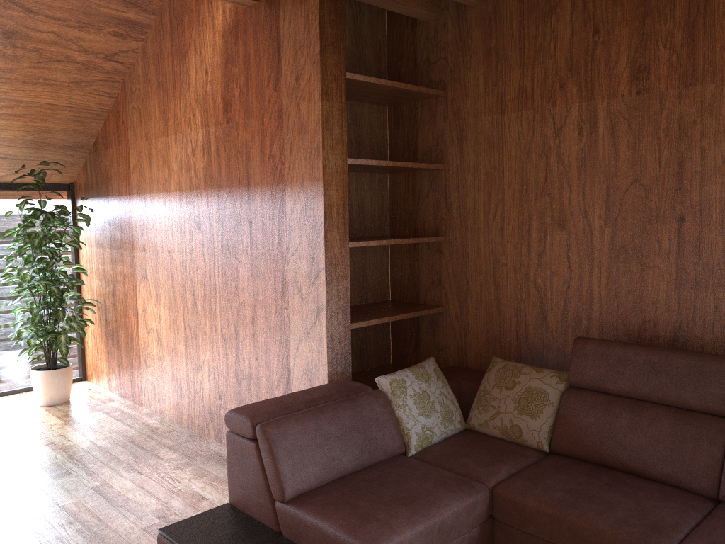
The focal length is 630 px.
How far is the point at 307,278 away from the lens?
287cm

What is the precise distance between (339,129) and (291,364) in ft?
3.70

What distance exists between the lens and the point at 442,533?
2084mm

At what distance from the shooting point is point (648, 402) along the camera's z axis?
7.85 feet

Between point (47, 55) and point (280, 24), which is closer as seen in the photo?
point (280, 24)

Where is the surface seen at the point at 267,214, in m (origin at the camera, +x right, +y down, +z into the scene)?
(-0.51, -0.30, 3.05)

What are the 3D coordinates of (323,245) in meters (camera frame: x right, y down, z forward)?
(-0.22, -0.13, 2.77)

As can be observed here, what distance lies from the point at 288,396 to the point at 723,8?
2215 millimetres

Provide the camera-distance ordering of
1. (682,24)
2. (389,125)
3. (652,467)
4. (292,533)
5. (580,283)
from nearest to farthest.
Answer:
(292,533) < (652,467) < (682,24) < (580,283) < (389,125)

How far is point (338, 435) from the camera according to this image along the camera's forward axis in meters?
2.37

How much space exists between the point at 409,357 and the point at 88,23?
2631 millimetres

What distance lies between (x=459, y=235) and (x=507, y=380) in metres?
0.86

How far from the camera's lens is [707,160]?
94.7 inches

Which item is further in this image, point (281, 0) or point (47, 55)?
point (47, 55)

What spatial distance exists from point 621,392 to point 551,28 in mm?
1618

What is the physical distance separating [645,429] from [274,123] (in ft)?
6.74

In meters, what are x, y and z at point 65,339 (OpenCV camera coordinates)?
(-2.06, 0.43, 4.21)

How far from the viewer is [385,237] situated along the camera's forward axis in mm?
3309

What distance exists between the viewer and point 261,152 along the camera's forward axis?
305 cm

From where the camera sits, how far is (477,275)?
3.22 m

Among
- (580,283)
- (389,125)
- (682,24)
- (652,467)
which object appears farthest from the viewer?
(389,125)

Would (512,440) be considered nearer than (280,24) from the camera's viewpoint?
Yes

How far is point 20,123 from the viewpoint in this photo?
406 cm
